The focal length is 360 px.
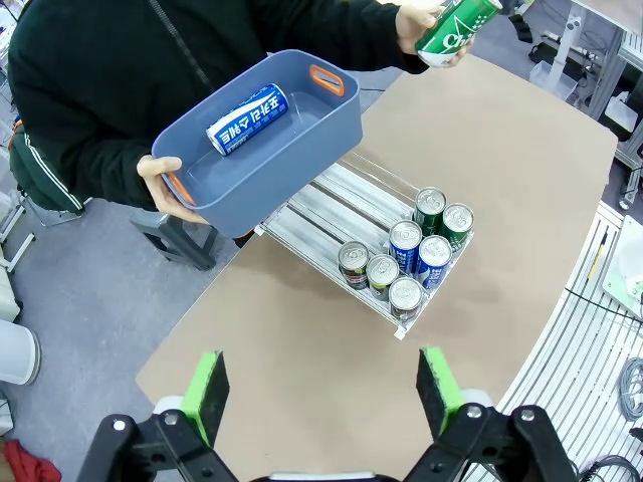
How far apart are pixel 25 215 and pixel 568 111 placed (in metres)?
3.42

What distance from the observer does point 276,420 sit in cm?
61.0

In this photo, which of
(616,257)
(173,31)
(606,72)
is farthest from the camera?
(606,72)

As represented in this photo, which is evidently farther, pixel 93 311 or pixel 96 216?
pixel 96 216

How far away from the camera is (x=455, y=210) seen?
0.55 metres

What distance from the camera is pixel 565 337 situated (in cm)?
68.0

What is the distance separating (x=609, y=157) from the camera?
68.5 cm

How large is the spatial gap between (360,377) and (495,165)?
1.747ft

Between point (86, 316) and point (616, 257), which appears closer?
point (616, 257)

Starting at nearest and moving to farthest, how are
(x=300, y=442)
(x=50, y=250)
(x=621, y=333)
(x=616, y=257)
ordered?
1. (x=300, y=442)
2. (x=621, y=333)
3. (x=616, y=257)
4. (x=50, y=250)

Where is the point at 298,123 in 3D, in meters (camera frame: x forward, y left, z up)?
(0.557, 0.038, 0.194)

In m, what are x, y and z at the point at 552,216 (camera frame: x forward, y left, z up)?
(0.660, -0.487, 0.058)

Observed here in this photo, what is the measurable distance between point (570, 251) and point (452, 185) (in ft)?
0.96

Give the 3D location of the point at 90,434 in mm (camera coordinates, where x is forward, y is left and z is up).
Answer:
(1477, 1259, -1035)

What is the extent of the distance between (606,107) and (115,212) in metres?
2.99

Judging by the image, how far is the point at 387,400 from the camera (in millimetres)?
593

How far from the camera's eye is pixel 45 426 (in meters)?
1.52

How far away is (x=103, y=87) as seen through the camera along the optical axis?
0.49 metres

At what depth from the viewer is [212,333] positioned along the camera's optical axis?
2.278 feet

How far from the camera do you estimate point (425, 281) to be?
1.962 feet

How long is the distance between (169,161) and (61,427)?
2.05 meters

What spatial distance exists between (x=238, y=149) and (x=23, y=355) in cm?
211.2

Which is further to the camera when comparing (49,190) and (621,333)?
(49,190)
